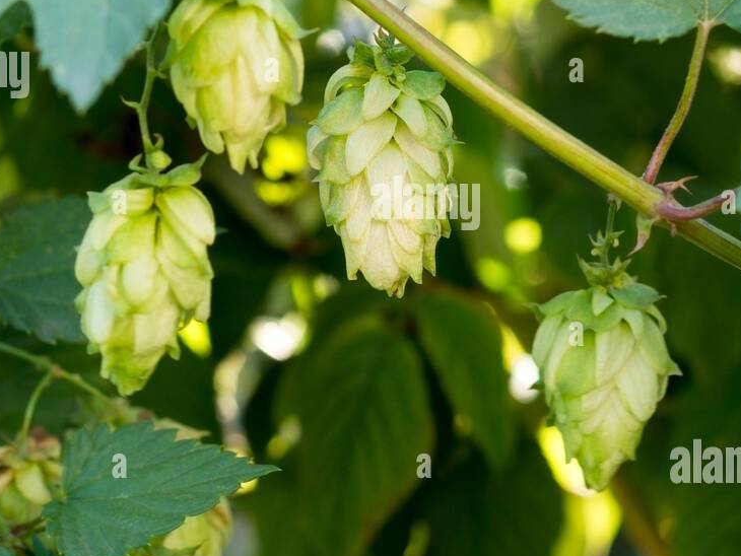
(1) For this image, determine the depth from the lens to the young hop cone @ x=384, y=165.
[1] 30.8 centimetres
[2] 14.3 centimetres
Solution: 1
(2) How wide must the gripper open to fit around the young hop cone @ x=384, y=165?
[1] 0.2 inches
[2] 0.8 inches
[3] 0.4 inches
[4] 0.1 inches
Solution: 2
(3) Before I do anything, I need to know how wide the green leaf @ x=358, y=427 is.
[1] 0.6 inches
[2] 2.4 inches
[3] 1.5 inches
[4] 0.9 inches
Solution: 3
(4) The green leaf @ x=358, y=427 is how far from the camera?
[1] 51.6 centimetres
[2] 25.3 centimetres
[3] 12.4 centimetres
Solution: 1
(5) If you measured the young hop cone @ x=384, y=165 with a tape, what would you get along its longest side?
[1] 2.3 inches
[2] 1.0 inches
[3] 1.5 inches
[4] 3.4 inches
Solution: 3
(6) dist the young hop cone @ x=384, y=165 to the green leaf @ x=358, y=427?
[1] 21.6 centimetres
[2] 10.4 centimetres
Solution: 1
